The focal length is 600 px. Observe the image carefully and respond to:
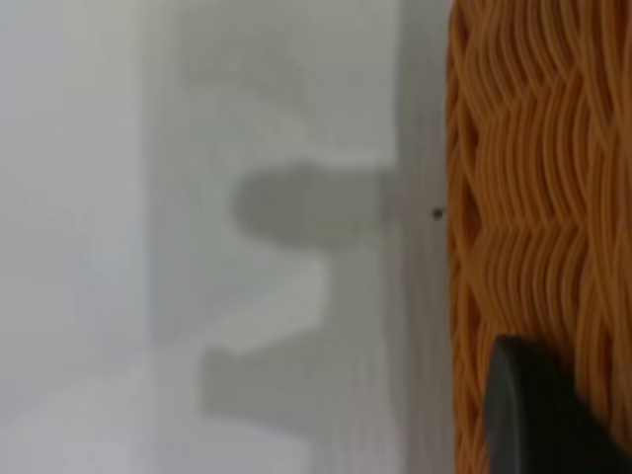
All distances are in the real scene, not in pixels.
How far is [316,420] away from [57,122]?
0.153m

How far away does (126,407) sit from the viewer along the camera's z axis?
23.9 centimetres

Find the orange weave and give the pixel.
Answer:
[538,197]

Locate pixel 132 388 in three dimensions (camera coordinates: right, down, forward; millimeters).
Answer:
(-74, 57, 239)

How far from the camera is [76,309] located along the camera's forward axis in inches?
9.34

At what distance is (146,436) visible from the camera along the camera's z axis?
240 mm

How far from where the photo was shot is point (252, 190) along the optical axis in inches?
9.29

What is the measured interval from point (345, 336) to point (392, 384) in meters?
0.027

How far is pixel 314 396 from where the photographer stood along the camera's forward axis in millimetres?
240

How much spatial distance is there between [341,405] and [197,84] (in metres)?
0.137

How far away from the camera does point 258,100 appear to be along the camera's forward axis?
23.4 cm

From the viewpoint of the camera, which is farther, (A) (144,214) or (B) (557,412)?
(A) (144,214)

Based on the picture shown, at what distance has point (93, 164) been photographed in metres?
0.235

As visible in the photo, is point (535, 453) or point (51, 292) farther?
point (51, 292)

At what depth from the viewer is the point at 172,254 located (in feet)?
0.776

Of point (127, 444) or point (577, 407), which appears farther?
point (127, 444)

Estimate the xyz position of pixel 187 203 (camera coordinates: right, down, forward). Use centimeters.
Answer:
(-5.3, -1.6, 23.6)

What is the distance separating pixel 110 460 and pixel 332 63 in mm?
178
